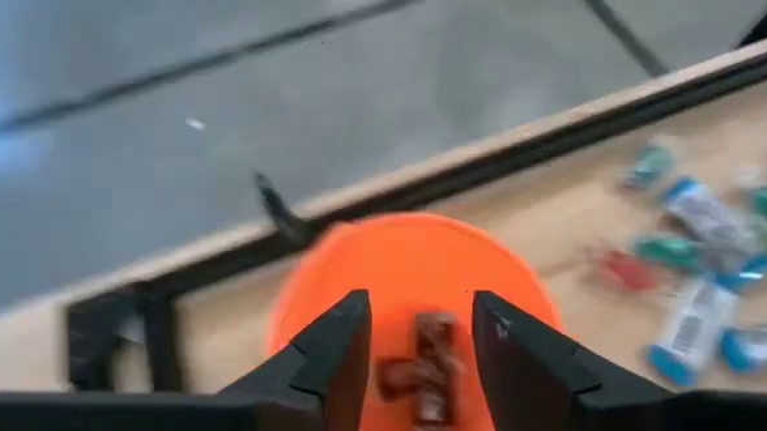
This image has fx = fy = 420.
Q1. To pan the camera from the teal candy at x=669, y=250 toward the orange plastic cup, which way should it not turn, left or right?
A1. right

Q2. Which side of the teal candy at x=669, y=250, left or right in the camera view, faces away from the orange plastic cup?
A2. right

